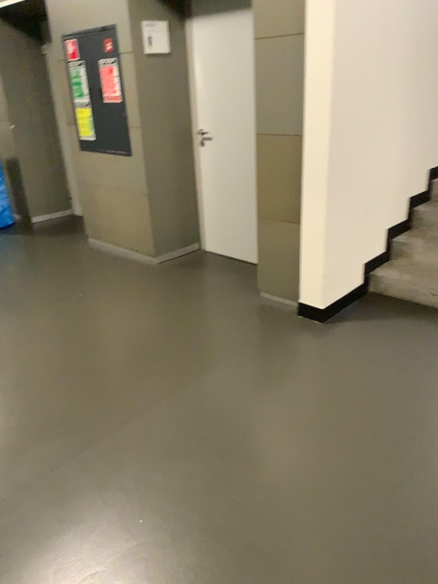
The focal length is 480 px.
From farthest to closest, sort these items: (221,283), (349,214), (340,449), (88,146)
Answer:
1. (88,146)
2. (221,283)
3. (349,214)
4. (340,449)

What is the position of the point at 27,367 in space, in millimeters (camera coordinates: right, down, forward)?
(-1031, 442, 2613)

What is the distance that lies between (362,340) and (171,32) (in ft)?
8.43

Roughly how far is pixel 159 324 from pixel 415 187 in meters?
2.02

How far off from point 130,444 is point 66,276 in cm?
213

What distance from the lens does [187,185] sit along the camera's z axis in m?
3.99

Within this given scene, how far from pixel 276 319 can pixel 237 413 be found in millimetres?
928

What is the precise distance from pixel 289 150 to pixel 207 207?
1449 mm

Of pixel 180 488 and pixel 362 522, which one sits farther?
pixel 180 488

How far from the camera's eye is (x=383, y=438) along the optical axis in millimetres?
1999

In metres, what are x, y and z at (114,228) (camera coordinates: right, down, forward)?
(-0.94, -0.52, 4.39)

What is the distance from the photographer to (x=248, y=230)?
3891mm

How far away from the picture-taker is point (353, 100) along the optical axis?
8.23 feet

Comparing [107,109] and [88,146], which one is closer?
[107,109]

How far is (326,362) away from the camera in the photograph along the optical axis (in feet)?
8.28

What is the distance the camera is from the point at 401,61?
9.08ft

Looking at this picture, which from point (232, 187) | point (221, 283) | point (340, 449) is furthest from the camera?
point (232, 187)

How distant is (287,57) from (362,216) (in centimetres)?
100

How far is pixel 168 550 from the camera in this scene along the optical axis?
159cm

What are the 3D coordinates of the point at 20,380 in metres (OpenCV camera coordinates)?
(-1.02, 0.49, 2.50)

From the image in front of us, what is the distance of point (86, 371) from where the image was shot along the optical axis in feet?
8.37

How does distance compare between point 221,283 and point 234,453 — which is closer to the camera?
point 234,453

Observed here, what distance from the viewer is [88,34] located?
12.4 ft
